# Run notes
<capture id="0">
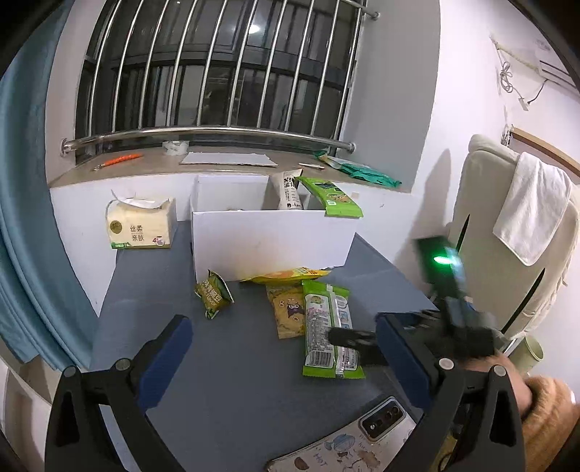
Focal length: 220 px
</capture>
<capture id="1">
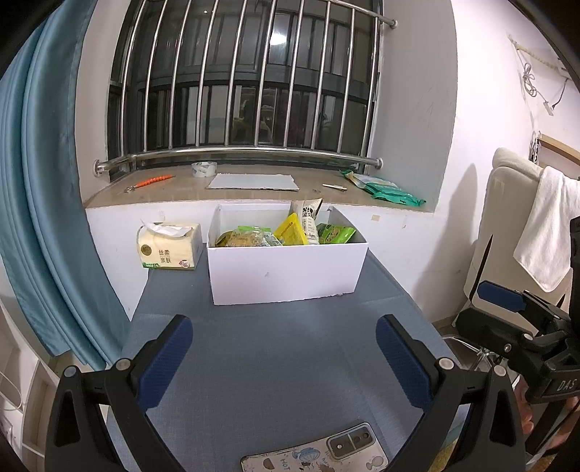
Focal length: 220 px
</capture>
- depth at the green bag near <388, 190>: 27.0 inches
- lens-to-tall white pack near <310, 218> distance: 18.3 inches
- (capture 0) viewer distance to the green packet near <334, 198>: 14.7 inches
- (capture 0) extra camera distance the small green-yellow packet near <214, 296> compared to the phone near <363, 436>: 4.6 inches
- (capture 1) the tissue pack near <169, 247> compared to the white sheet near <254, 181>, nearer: the tissue pack
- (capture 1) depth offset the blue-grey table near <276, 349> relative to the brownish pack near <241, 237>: -4.2 inches
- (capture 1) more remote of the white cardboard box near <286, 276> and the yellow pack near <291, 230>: the yellow pack
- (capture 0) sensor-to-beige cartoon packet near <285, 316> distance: 11.0 inches
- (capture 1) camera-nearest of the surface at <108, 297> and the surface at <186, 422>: the surface at <186, 422>
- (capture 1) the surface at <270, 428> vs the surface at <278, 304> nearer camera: the surface at <270, 428>
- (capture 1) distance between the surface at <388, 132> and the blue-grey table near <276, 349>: 40.8 inches
